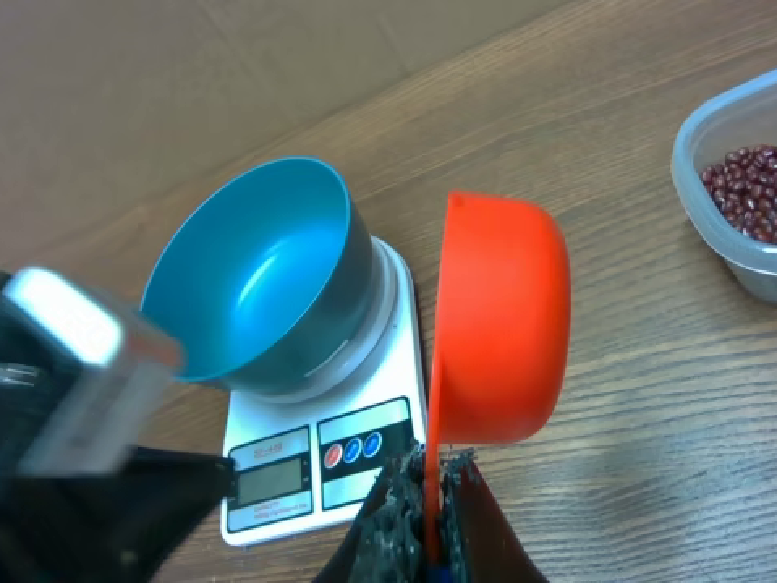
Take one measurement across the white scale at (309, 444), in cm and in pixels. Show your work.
Physical size ~ 18.8 cm
Opposite edges: (222, 532), (417, 320)
Size in the image = sqrt((417 - 222)**2 + (532 - 320)**2) = 288 px
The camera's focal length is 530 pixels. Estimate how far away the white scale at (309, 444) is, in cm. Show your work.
Depth = focal length * physical size / size in the image = 530 * 18.8 / 288 = 34.6 cm
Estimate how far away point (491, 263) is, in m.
0.10
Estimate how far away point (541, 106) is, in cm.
44.7
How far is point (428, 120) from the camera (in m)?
0.50
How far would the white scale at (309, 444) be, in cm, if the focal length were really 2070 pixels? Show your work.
Depth = focal length * physical size / size in the image = 2070 * 18.8 / 288 = 135.1 cm
